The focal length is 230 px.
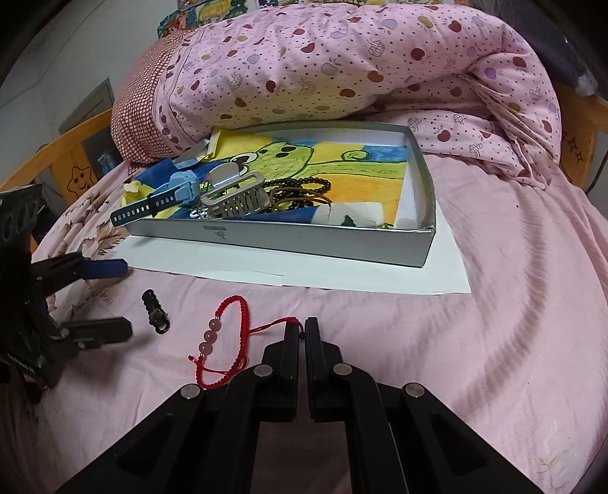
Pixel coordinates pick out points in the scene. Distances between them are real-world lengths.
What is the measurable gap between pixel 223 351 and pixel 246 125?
0.372m

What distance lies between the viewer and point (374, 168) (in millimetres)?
258

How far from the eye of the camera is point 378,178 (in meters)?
0.239

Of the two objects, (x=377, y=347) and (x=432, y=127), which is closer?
(x=377, y=347)

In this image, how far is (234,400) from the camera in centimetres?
6.3

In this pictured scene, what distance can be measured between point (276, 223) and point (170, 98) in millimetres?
360

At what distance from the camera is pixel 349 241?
0.153 metres

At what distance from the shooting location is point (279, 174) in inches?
10.92

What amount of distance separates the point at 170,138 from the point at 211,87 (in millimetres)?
143

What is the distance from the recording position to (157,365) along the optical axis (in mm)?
127

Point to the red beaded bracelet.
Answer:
[224, 342]

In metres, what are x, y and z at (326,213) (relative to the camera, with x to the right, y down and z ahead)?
(0.016, -0.032, 0.144)

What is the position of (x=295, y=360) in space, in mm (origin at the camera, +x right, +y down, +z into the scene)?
(-2, 38, 88)

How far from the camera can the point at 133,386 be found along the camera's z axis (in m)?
0.116

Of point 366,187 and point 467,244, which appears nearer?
point 467,244

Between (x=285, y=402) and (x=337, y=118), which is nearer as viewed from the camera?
(x=285, y=402)

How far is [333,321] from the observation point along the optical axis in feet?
0.449

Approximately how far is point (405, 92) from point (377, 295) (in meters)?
0.330
